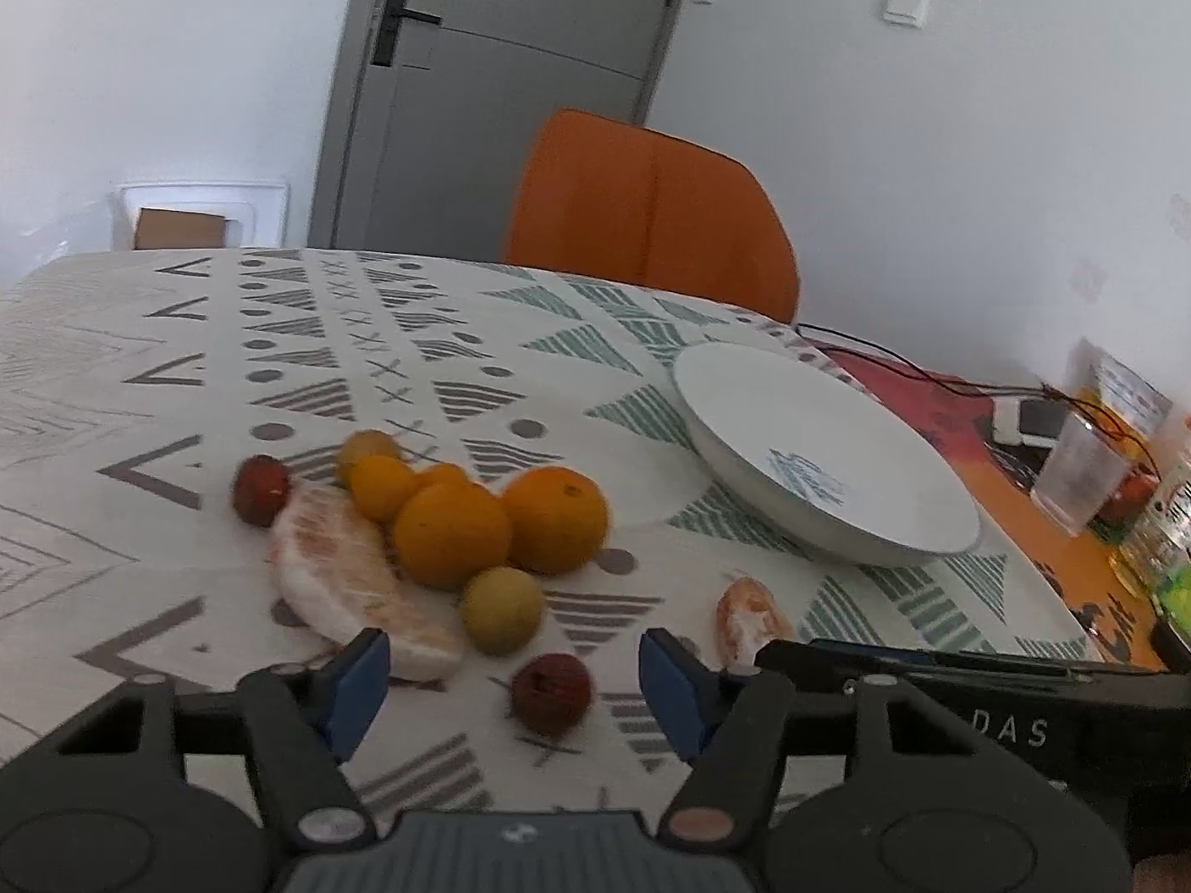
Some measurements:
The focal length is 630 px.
1. Give a pixel on a long peeled pomelo segment, and its distance along the optical axis in centimeters.
(x=347, y=570), 19.3 centimetres
2. Locate the patterned tablecloth and estimate the distance from the camera (centimeters).
(x=102, y=367), 27.2 centimetres
3. Give the pixel coordinates of a small red fruit.
(x=262, y=490)
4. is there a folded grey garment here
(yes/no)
no
